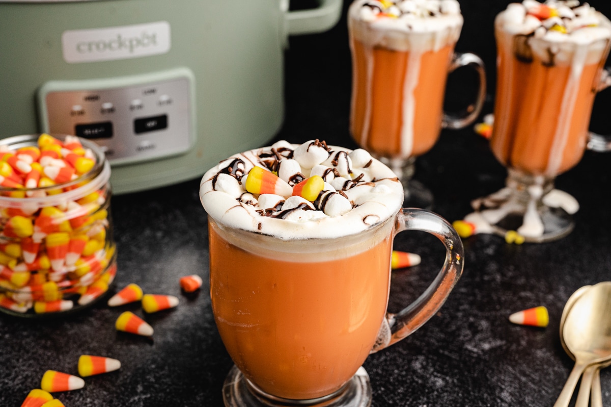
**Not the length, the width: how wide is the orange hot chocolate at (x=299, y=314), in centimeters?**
8.0 centimeters

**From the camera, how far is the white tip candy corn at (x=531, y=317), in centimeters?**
54.5 centimeters

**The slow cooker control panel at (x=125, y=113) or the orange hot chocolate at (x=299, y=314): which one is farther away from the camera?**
the slow cooker control panel

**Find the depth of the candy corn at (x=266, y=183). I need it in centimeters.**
43.4 centimeters

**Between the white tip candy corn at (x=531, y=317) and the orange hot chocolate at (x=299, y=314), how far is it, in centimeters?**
17.8 centimeters

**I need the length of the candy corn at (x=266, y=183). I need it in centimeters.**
2.2 centimeters

